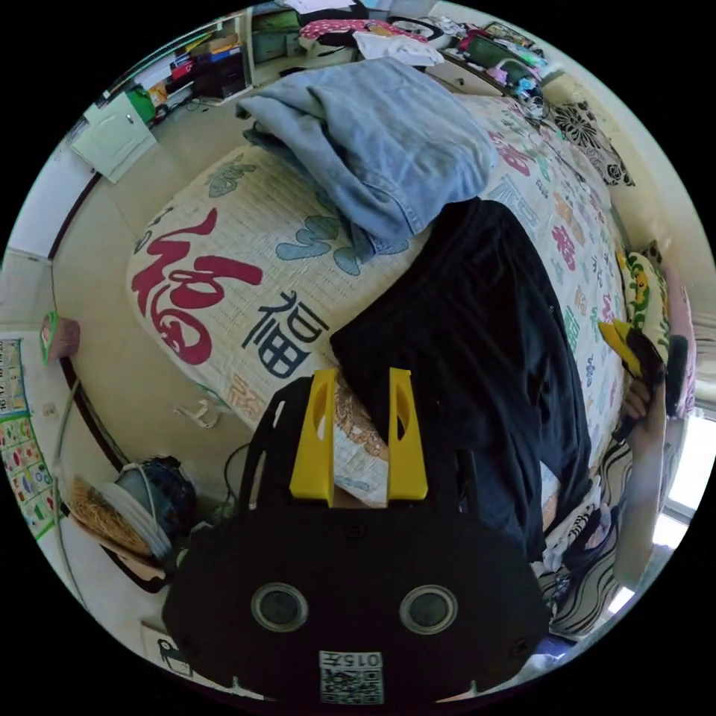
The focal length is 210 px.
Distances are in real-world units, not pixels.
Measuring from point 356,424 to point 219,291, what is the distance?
0.752 feet

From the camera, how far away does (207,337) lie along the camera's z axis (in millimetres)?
207

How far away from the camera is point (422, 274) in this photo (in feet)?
0.81

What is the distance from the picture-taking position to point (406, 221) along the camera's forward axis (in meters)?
0.16

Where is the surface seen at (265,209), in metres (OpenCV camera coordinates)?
(-0.124, -0.200, 0.209)

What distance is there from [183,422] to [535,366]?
3.513 feet

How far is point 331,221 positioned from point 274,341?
0.17 metres

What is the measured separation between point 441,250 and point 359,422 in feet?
0.81

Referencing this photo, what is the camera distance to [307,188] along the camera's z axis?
8.66 inches

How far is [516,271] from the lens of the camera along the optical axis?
10.42 inches

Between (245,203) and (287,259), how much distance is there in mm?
109

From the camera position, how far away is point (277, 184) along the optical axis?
0.21 m

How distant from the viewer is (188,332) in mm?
201

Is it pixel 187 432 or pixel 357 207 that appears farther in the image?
pixel 187 432

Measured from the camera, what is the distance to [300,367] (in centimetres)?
23.1

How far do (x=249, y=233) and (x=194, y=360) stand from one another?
0.17m

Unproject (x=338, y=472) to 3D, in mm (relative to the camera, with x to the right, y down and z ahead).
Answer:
(-32, 149, 268)

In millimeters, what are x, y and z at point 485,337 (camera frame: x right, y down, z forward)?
(173, -38, 259)

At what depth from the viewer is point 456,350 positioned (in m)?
0.25

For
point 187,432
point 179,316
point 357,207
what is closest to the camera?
point 357,207

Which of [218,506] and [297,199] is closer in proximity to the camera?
[297,199]

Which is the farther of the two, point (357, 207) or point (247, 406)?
point (247, 406)

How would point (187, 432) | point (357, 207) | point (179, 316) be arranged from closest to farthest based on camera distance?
point (357, 207) < point (179, 316) < point (187, 432)
